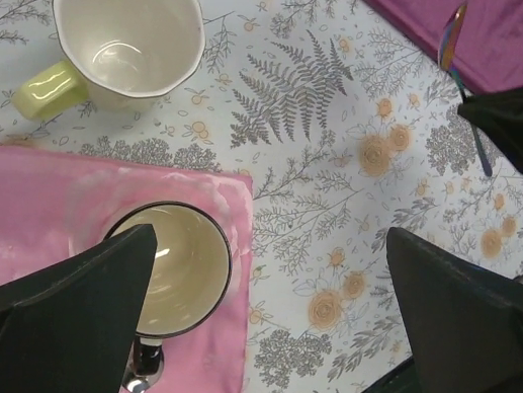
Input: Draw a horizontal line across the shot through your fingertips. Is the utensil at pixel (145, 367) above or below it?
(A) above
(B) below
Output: (B)
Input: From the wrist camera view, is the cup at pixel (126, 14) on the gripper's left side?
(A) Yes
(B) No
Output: (A)
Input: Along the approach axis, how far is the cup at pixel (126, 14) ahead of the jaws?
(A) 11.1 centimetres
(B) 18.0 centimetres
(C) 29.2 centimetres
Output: (B)
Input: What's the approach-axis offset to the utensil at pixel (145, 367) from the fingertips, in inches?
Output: 0.4 inches
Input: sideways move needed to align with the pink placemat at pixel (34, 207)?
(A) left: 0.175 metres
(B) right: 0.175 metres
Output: (A)
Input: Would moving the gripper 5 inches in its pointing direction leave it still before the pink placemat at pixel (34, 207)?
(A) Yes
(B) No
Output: (B)
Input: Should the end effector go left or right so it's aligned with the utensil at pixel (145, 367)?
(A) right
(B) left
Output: (B)
